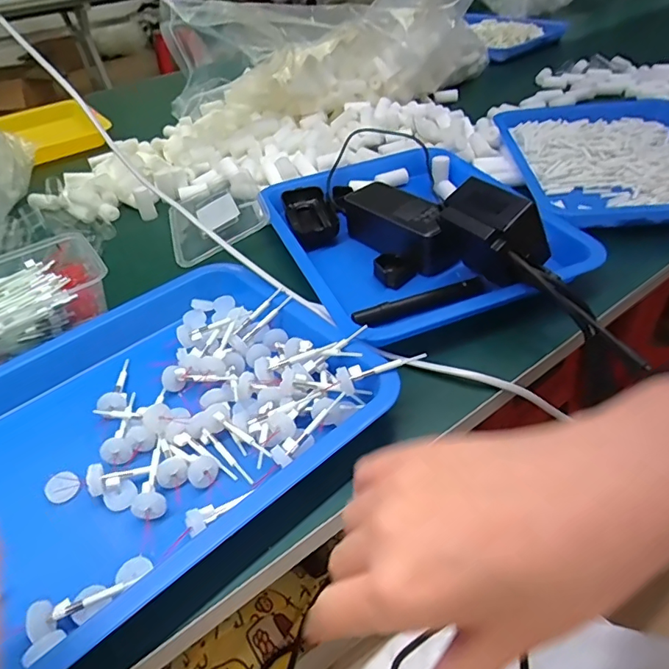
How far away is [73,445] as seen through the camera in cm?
38.0

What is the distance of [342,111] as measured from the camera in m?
0.796

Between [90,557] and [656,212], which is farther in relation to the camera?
[656,212]

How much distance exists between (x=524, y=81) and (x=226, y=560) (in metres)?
0.961

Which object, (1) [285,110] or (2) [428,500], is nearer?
(2) [428,500]

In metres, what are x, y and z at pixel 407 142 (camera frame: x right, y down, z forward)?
(0.102, -0.268, 0.698)

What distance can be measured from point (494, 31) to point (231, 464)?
44.36 inches

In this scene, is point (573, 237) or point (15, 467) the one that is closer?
point (15, 467)

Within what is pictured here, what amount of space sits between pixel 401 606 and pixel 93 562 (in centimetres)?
22.3

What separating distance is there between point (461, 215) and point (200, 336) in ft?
0.812

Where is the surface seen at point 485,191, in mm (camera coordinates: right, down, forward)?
(130, -123, 433)

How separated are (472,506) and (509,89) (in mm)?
954

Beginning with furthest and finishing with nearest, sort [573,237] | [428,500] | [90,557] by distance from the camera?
[573,237]
[90,557]
[428,500]

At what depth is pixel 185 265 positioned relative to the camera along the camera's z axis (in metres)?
0.567

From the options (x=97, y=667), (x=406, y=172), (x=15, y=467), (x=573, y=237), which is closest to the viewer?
(x=97, y=667)

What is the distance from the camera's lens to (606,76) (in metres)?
0.864

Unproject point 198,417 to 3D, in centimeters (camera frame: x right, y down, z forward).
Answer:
(-9.8, 6.0, 36.3)

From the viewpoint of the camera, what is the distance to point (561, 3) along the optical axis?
127.2 cm

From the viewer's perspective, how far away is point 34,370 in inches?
17.43

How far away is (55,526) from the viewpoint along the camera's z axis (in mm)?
328

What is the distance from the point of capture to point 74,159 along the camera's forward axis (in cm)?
80.6

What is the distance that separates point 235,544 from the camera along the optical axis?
0.335 meters

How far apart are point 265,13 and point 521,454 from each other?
78.9cm
